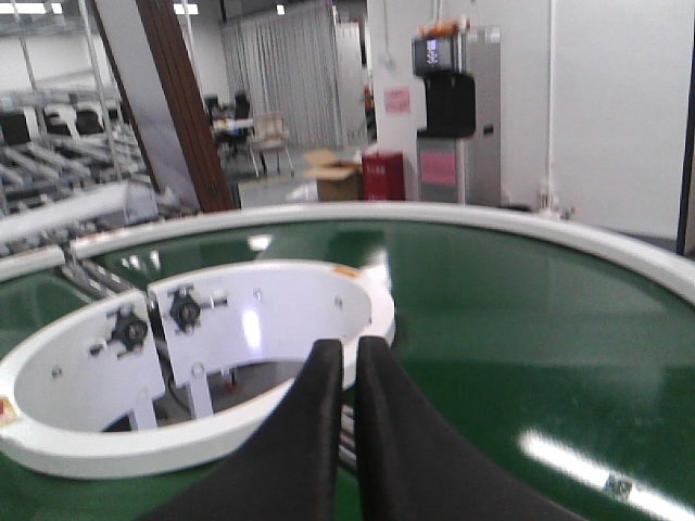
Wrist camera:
<question>Find the real distance, not the image one, between the surface at column 672, row 465 and the surface at column 417, row 502.
A: 19.9 cm B: 11.1 cm C: 63.5 cm D: 35.6 cm</question>
<answer>C</answer>
<question>Where along the depth axis is the surface at column 672, row 465, counting from the camera?
A: 56.9 cm B: 189.5 cm C: 103.9 cm</question>
<answer>A</answer>
<question>What distance separates the surface at column 661, row 416 from the surface at column 607, row 341?
A: 28.1 cm B: 18.5 cm</question>
<answer>B</answer>
<question>Quick one: depth of the surface at column 606, row 138?
A: 330.1 cm B: 163.4 cm</question>
<answer>A</answer>
<question>From the camera's point of view, is the surface at column 417, row 502 more than 3.6 cm away?
A: No B: Yes</question>
<answer>B</answer>
<question>How far from the surface at column 606, row 138 is the surface at column 105, row 344?
A: 646.5 cm B: 1317.3 cm C: 317.3 cm</question>
<answer>C</answer>
<question>For this image, is the surface at column 105, row 344 less than 210 cm away from the camera?
A: No B: Yes</question>
<answer>B</answer>
